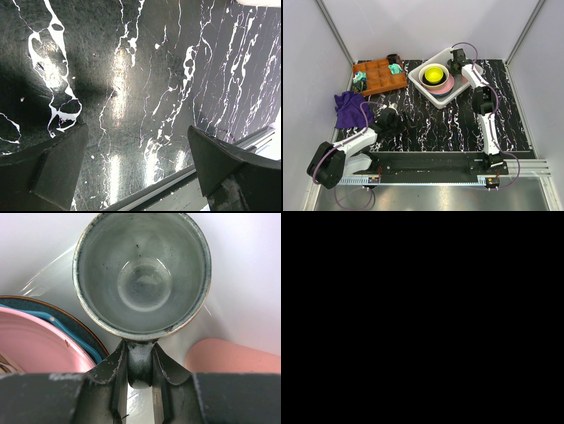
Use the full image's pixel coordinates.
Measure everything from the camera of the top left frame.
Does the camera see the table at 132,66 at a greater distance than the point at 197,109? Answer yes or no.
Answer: no
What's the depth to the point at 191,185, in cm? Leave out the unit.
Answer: 34.3
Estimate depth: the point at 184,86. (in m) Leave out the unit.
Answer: 0.230
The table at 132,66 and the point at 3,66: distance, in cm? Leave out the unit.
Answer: 10.1
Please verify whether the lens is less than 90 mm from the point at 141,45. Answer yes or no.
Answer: no
